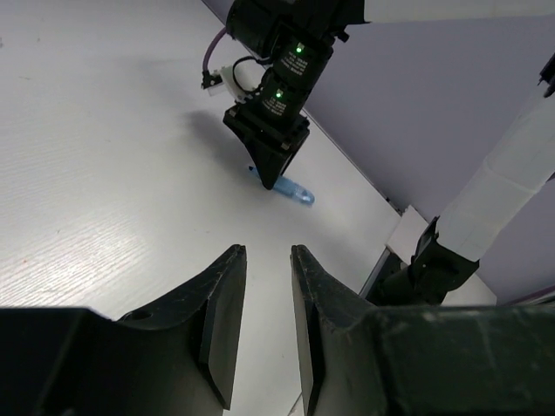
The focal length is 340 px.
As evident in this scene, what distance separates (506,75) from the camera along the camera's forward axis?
57.0cm

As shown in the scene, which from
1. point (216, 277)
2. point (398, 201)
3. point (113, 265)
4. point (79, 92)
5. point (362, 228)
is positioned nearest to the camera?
point (216, 277)

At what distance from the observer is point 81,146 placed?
36.5 centimetres

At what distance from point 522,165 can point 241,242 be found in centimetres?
31.1

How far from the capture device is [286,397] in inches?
13.04

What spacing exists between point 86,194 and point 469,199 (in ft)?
1.33

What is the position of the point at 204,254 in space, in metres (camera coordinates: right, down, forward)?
(-0.080, 0.051, 0.375)

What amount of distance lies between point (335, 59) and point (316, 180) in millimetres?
292

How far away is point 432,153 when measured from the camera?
68.0cm

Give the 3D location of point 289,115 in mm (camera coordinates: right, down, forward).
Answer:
(14, -113, 420)

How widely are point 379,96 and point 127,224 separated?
55.4 cm

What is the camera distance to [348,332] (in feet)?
0.14

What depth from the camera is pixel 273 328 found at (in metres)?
0.37

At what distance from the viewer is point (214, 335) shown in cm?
8.4

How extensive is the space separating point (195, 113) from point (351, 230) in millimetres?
305

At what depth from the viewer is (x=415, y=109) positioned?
2.181 feet

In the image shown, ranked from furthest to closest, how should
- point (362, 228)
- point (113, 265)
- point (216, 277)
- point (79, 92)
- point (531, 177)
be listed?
1. point (362, 228)
2. point (79, 92)
3. point (531, 177)
4. point (113, 265)
5. point (216, 277)

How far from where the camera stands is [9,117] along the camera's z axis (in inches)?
13.29

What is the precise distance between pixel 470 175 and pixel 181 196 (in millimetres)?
555

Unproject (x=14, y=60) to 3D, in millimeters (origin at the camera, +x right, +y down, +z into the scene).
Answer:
(-291, -163, 380)

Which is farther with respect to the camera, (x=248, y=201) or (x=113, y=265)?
(x=248, y=201)

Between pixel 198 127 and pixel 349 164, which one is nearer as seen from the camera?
pixel 198 127
